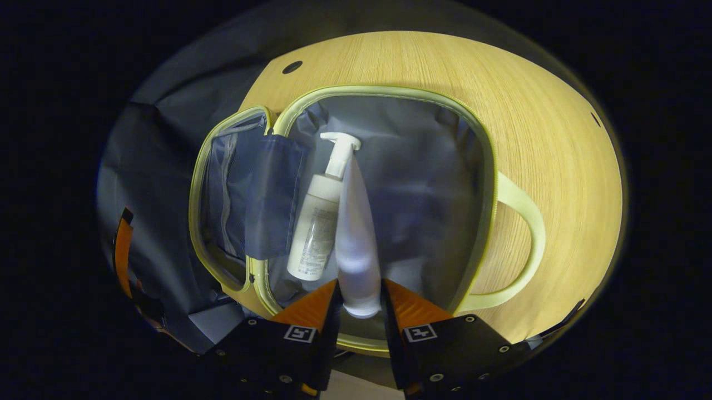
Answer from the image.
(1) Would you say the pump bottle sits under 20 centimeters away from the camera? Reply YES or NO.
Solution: YES
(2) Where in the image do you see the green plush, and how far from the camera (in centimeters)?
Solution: green plush not found
